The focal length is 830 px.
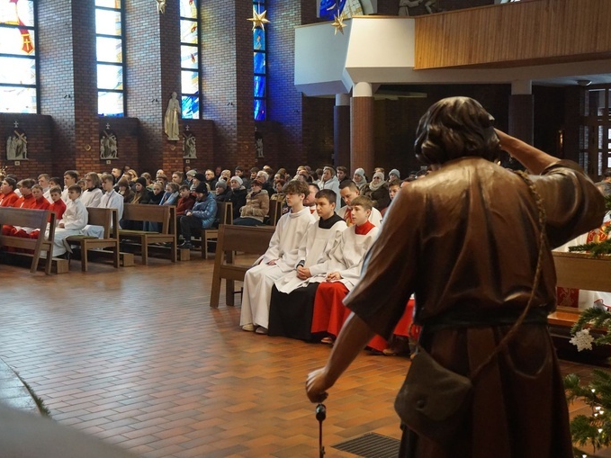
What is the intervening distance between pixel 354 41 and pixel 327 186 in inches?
150

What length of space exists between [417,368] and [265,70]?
25.6m

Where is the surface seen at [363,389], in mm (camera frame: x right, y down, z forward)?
(416, 1156, 6019)

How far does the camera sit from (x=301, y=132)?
26.4 meters

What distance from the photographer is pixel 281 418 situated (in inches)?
206

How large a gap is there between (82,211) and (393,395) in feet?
28.6

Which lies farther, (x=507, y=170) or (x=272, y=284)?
(x=272, y=284)

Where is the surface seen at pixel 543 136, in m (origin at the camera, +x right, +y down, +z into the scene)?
(7.10, -2.76, 24.88)

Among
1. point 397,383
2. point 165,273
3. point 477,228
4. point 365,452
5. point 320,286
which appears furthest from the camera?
point 165,273

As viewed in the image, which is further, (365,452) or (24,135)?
(24,135)

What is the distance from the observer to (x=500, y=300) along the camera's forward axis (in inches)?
87.9

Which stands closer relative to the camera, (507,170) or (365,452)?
(507,170)

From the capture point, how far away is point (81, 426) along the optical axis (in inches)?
198

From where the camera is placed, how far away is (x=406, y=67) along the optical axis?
18080mm

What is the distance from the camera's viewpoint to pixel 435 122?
239 centimetres

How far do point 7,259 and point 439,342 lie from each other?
1263cm

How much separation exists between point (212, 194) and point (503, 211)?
1290 centimetres

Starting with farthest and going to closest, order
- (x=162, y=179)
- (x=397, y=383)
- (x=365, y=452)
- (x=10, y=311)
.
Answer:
1. (x=162, y=179)
2. (x=10, y=311)
3. (x=397, y=383)
4. (x=365, y=452)

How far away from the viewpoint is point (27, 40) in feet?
72.0

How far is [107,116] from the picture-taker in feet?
76.0

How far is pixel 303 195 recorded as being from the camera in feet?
28.4

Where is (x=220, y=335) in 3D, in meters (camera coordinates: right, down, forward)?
(-0.80, 1.01, 7.90)

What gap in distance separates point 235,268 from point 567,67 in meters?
11.1
